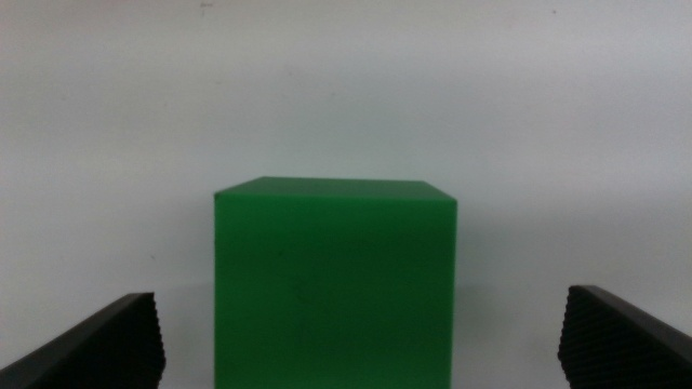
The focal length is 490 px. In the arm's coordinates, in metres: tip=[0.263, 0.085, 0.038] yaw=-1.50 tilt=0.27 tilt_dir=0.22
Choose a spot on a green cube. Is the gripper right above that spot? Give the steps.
Green cube: pixel (334, 282)
Where the gripper would land: (373, 323)
Offset right in the picture ≈ -0.008 m
Offset up in the picture ≈ 0.013 m
Picture right, in the arm's axes = (cos(yaw), sin(yaw)) = (cos(-1.50), sin(-1.50)) = (0.071, -0.997)
Picture up, in the arm's axes = (-sin(yaw), cos(yaw)) = (0.997, 0.071)
Move = offset right × picture right + offset up × picture up = -0.008 × (0.071, -0.997) + 0.013 × (0.997, 0.071) = (0.012, 0.009) m
Goal = tip + move = (0.263, 0.085) + (0.012, 0.009) = (0.275, 0.094) m
Length of the move = √(0.012² + 0.009²) = 0.015 m
Lined up (within 0.02 m)? 0.015 < 0.02, so yes
